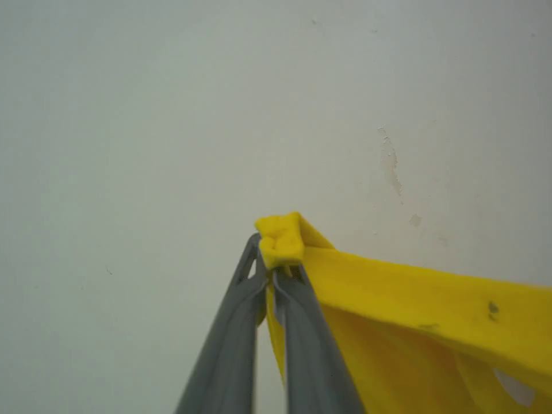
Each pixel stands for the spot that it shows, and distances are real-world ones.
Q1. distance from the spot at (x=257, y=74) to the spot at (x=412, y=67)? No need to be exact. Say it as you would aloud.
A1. six inches

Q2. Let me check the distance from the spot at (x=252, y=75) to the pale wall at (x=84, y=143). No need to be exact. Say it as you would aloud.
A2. six inches

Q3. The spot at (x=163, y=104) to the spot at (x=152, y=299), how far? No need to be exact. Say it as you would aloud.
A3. seven inches

